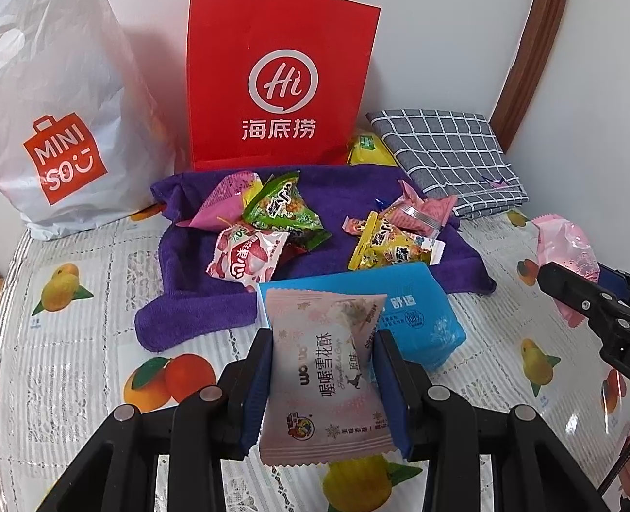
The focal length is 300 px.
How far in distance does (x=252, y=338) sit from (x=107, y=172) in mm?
242

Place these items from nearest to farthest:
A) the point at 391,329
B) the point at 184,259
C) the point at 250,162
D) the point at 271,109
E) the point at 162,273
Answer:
the point at 391,329
the point at 162,273
the point at 184,259
the point at 271,109
the point at 250,162

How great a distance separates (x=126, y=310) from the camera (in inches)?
9.50

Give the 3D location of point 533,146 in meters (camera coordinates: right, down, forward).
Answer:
(0.531, -0.272, 0.549)

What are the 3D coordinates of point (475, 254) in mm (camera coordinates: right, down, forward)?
(189, -2, 316)

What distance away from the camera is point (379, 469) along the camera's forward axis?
0.594 ft

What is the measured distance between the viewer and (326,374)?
9.7 centimetres

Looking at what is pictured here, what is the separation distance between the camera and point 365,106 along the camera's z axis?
487 mm

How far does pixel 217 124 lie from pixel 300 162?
0.129m

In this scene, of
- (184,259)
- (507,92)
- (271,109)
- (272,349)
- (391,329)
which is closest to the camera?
(272,349)

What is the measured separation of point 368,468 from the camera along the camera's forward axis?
181 mm

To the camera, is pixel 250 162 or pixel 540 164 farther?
pixel 540 164

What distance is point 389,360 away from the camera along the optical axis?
0.088 meters

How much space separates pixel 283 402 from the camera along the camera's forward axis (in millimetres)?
93

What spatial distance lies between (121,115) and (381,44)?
41.3cm

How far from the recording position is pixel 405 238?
29.3 centimetres

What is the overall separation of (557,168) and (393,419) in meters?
0.739

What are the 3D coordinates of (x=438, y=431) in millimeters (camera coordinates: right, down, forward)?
(30, 43, 60)

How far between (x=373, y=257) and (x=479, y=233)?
23.3cm

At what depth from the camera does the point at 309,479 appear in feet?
0.562

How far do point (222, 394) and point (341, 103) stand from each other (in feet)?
1.232

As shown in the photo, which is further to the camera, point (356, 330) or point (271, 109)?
point (271, 109)

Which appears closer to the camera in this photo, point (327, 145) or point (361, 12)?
point (361, 12)
